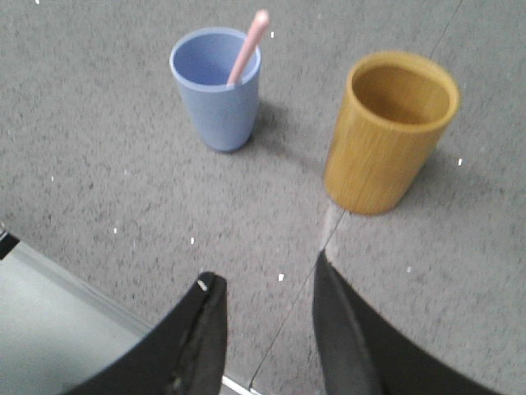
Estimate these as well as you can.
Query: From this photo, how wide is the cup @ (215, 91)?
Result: 70 millimeters.
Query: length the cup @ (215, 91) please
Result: 114 millimeters.
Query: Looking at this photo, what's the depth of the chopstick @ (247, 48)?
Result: 277 millimeters.
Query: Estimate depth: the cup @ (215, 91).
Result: 333 millimeters.
